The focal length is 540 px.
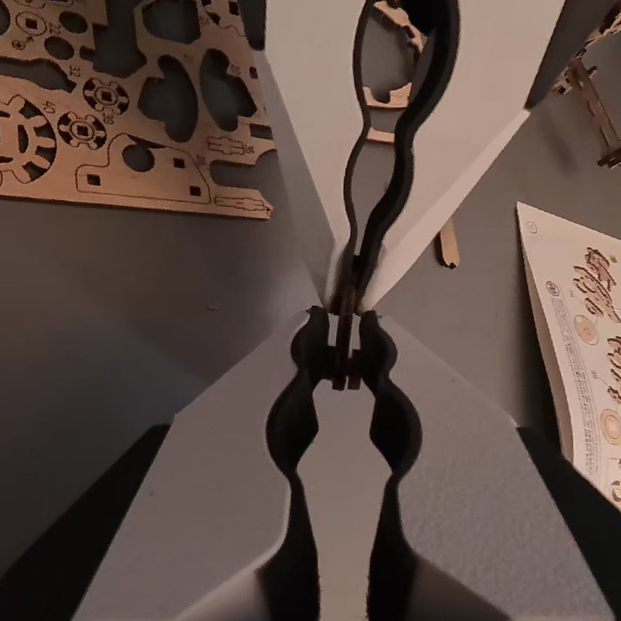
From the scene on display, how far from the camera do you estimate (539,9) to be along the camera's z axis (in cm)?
11.3

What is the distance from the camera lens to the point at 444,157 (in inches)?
4.91

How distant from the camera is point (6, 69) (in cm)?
17.2

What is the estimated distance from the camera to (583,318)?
0.777ft

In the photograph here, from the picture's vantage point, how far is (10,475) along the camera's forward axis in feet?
0.45

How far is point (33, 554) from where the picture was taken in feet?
0.24

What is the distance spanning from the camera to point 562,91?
0.30m

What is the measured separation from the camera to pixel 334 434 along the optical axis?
0.18 m
